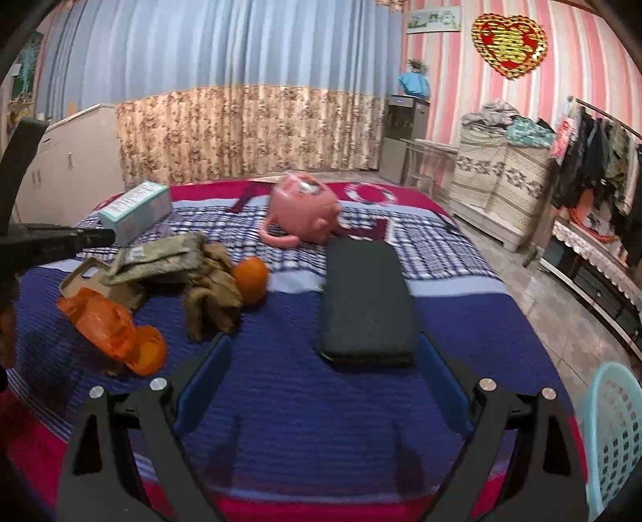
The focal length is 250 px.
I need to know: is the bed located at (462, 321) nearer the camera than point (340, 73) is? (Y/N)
Y.
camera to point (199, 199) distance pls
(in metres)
0.366
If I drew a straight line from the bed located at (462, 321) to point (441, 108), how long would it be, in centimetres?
275.3
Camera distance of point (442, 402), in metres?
0.074
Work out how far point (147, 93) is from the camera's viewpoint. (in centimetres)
131.6
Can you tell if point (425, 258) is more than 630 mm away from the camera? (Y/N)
N.
